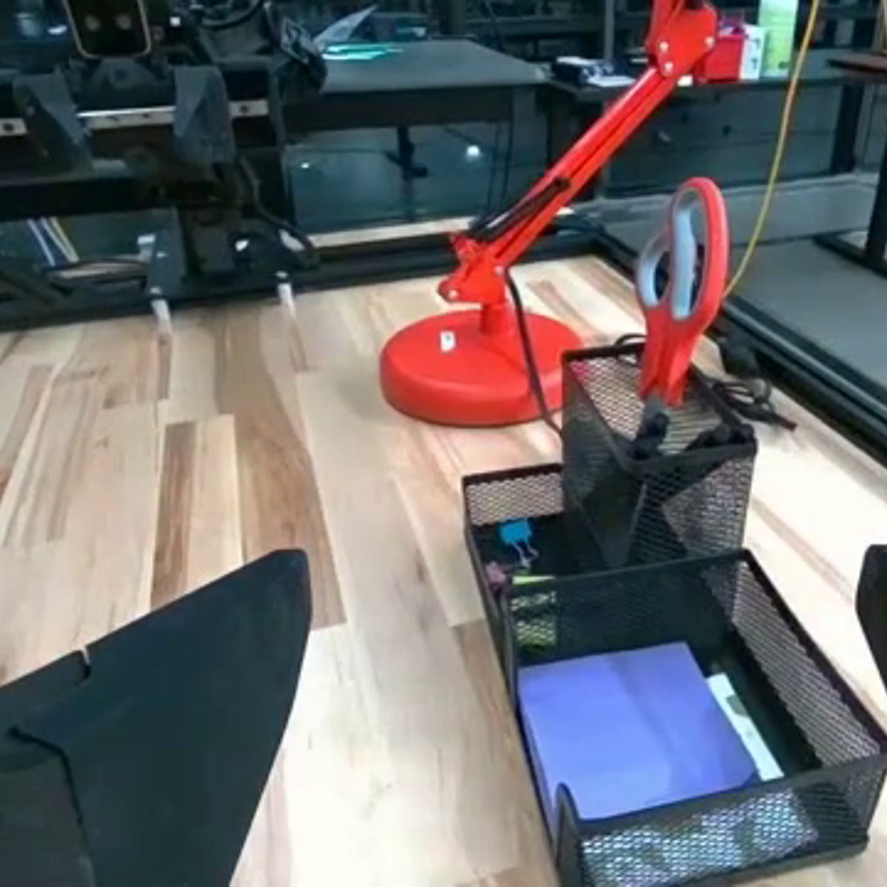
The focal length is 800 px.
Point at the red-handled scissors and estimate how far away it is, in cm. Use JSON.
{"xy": [678, 311], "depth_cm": 35.8}
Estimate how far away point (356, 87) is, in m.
0.96
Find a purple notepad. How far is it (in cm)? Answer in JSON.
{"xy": [634, 740], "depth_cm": 29.4}
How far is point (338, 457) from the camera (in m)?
0.49
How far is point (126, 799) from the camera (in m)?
0.07
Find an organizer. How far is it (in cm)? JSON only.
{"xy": [661, 503], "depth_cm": 31.7}
